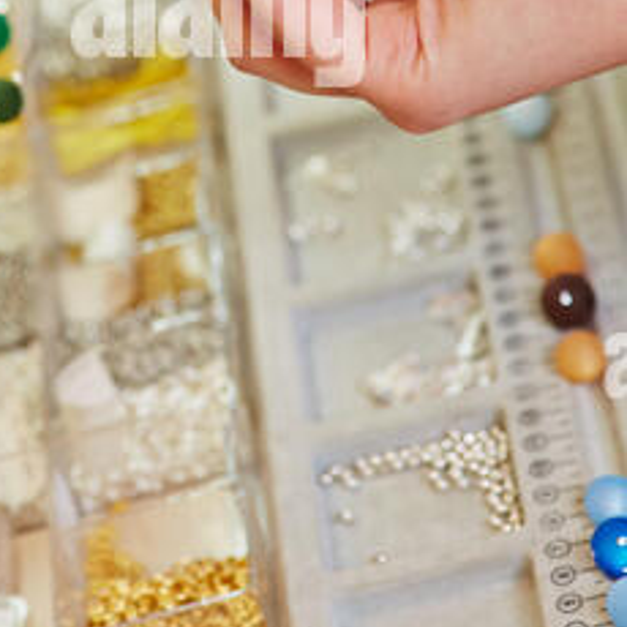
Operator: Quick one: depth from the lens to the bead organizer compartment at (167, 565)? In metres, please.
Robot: 0.617
